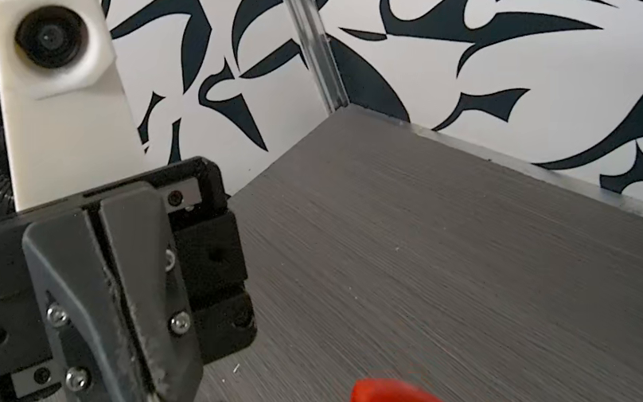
what is distance of point (111,154) to the camera
(Unit: inches)

7.3

What's the as-the-crow-flies distance from point (79,42) to point (538,373)? (Unit: inches)

18.1

Let me know the depth of point (192,268). (Unit: inches)

7.8

How far is point (446,293) from where the picture was taken? (Unit: inches)

22.8

Point (464,156) nearer to the lens than point (636,216)?

No

Next, the distance between point (192,268) and point (636,216). (Unit: inches)

19.8

